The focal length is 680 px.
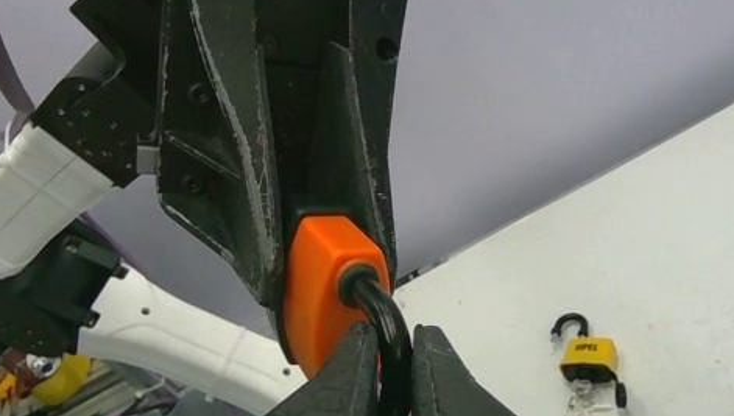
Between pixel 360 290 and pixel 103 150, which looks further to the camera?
pixel 103 150

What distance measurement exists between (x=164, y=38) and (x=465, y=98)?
0.585 metres

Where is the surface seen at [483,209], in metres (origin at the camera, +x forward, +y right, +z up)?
(0.857, 0.150, -0.003)

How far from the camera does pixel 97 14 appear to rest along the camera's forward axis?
29.7 cm

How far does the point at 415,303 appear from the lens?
2.620ft

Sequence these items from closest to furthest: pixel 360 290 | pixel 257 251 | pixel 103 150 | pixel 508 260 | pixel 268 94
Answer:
pixel 360 290, pixel 257 251, pixel 268 94, pixel 103 150, pixel 508 260

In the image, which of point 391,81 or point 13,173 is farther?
point 13,173

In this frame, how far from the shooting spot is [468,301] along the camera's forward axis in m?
0.762

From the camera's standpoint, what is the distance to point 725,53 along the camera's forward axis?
0.816 meters

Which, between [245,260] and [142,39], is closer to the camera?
[245,260]

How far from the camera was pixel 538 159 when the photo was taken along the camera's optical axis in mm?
835

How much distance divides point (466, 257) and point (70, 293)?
1.507 ft

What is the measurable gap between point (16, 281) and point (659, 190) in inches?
25.20

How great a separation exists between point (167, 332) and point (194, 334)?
20 millimetres

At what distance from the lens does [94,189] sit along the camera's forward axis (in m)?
0.374

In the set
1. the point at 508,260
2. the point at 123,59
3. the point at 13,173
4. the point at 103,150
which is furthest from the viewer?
the point at 508,260

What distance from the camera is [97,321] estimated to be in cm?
50.9

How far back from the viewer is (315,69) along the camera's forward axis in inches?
8.21

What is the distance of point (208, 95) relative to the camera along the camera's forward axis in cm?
21.4

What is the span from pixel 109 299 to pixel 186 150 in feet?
1.136

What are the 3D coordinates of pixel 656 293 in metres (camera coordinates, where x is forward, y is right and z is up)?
(0.653, 0.289, -0.085)

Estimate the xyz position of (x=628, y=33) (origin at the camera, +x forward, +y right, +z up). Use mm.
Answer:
(769, 300, 199)

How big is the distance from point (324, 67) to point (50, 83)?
0.520 meters
